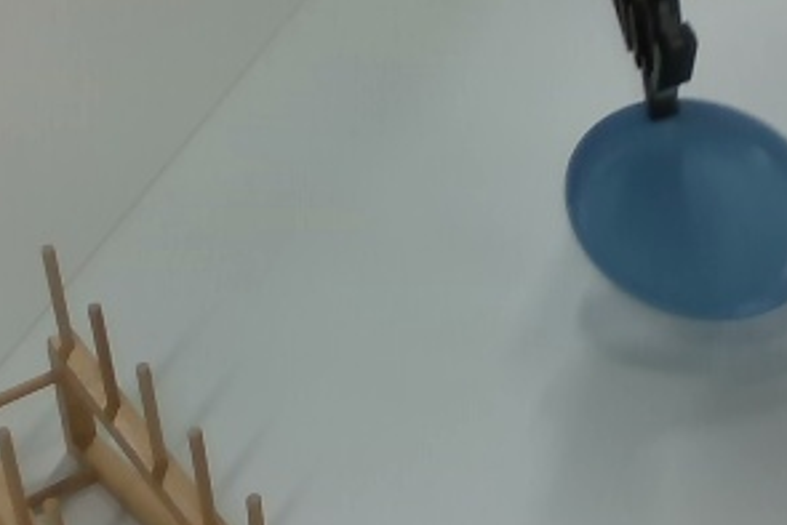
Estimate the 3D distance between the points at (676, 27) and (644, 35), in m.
0.041
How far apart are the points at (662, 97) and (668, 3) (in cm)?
8.9
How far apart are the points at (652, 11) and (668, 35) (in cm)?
2.0
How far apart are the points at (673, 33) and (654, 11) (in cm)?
2.0
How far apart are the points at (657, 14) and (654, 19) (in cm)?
0.6
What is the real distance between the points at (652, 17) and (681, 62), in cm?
4.0
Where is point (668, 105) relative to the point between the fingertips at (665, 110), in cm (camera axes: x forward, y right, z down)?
-2.0, -0.2, -0.1
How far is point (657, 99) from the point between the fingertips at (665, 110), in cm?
2.1
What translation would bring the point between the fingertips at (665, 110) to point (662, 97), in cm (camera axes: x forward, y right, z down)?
-2.7, -0.8, -0.6
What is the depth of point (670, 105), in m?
1.228
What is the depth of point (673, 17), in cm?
115.1
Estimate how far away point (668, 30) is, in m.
1.148
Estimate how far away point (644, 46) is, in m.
1.192
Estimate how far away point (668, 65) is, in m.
1.167
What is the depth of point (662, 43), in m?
1.144
